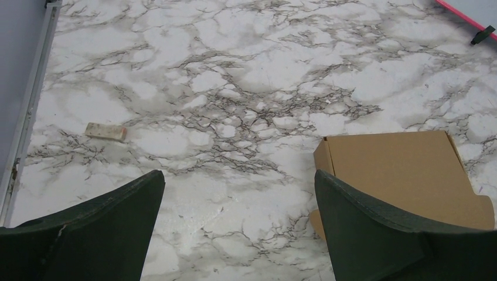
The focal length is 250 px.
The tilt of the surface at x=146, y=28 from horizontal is 0 degrees.
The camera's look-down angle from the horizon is 67 degrees.
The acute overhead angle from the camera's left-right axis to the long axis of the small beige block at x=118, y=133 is 5 degrees.
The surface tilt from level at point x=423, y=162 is 1 degree.
